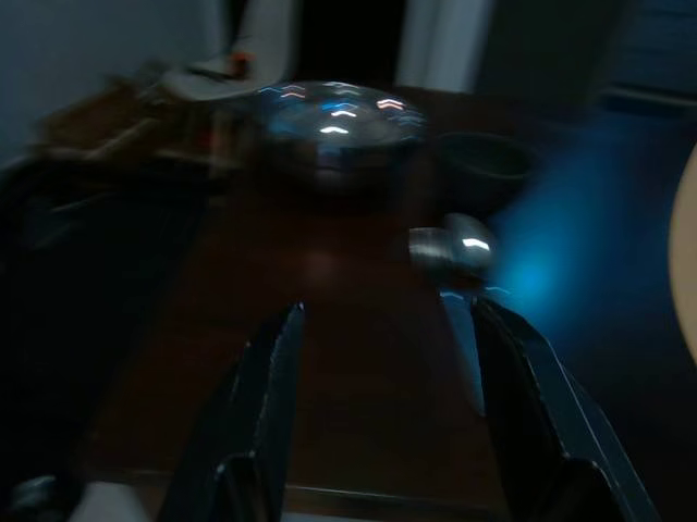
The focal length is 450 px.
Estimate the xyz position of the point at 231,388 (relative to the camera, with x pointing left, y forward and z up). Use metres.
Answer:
(0.021, 0.077, -0.022)

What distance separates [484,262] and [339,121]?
20.7 cm

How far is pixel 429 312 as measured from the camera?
31.0cm

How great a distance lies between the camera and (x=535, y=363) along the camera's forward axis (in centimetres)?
7.9

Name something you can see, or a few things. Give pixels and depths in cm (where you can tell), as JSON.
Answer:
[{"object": "spoon", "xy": [452, 245], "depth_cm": 36.0}, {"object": "small dark bowl", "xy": [485, 158]}]

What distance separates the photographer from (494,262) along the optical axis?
1.175 ft

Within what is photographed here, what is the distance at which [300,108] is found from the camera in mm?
460

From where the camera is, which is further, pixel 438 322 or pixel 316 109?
pixel 316 109

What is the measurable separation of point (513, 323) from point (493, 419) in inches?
0.79

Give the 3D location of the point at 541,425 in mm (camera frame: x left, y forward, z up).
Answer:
(-31, 71, -26)

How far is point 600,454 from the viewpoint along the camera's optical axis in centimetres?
6.6

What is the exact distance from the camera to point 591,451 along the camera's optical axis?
0.216 ft

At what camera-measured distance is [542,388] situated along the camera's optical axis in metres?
0.074

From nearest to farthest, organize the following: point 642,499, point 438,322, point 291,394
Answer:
point 642,499
point 291,394
point 438,322

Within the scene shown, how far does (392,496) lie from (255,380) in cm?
15.3

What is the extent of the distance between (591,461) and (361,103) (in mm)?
449

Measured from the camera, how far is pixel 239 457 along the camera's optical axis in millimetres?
65
